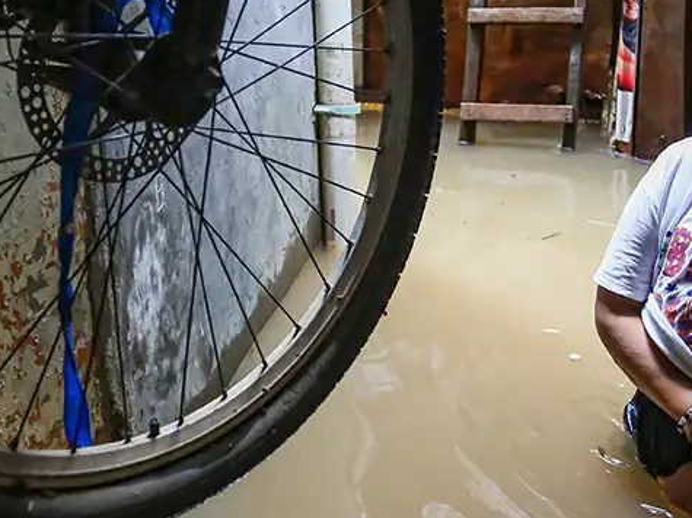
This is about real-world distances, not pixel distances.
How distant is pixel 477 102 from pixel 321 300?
142 inches

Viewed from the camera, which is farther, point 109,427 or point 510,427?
point 510,427

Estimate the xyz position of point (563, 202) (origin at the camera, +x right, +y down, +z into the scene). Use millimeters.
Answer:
(797, -211, 3241)

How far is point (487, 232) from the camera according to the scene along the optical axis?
9.44ft

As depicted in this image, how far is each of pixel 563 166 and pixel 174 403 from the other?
2.71m

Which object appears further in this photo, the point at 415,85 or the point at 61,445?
the point at 61,445

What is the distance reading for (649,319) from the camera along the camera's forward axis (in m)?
1.40

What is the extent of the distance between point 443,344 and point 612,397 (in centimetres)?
40

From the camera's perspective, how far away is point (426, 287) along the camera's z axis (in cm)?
235

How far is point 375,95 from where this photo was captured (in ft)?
4.07

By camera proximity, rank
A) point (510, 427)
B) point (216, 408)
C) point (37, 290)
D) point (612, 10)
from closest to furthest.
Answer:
1. point (216, 408)
2. point (37, 290)
3. point (510, 427)
4. point (612, 10)

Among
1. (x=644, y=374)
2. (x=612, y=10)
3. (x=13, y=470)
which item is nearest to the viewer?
(x=13, y=470)

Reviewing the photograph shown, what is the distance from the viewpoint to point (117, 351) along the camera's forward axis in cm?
128

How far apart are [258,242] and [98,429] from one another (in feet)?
2.63

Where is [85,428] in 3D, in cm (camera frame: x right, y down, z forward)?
(-31, 20, 112)

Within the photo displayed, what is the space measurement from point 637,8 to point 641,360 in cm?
289

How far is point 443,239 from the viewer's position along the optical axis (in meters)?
2.78

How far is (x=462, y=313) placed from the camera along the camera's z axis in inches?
86.3

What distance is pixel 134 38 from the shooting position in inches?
28.4

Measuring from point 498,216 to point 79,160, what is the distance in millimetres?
2344

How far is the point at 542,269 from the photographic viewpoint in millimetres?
2530

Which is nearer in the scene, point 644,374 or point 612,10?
point 644,374

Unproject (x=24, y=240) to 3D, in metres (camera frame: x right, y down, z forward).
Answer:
(-0.39, -0.03, 1.10)
